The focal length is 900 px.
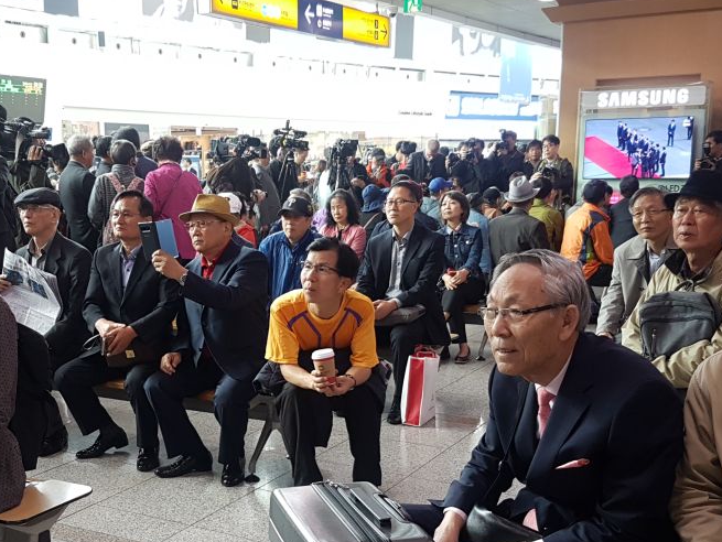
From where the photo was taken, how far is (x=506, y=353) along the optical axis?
2237 millimetres

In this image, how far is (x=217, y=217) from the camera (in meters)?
4.60

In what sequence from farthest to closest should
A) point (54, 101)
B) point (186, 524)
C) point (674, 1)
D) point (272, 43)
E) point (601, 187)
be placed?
point (272, 43)
point (54, 101)
point (674, 1)
point (601, 187)
point (186, 524)

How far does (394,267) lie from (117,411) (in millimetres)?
2064

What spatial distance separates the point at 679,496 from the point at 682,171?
1089 centimetres

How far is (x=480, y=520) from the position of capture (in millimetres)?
2423

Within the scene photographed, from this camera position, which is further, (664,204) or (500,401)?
(664,204)

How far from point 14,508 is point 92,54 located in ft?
50.7

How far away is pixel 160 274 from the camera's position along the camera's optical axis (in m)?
4.70

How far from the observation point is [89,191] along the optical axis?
7.20 metres

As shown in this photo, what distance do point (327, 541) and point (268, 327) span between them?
2.92 meters

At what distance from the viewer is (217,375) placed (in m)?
4.72

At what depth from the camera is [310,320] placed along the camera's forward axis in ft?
13.7

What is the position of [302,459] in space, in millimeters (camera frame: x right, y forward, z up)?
(-268, 4088, -870)

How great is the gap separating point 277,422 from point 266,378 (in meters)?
0.25

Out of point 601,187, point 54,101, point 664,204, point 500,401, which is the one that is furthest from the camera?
point 54,101

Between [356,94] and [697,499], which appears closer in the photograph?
[697,499]

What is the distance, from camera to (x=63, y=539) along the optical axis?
3663 millimetres

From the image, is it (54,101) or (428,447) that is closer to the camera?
(428,447)

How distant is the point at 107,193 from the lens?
22.6 ft

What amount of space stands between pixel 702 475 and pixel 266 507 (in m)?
2.38

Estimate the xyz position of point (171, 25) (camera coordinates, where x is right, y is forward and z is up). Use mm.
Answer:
(-3835, 18301, 4931)

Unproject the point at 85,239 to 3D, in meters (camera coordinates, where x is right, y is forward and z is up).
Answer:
(-2.23, 7.16, 0.26)
